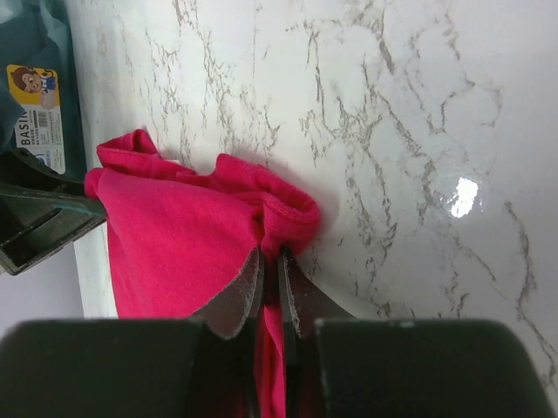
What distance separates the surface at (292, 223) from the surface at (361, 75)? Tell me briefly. It's about 0.058m.
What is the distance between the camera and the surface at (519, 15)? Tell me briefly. Roughly 0.077m from the viewpoint.
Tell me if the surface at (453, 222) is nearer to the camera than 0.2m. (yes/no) yes
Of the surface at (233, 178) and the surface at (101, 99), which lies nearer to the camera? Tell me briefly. The surface at (233, 178) is the nearer one.
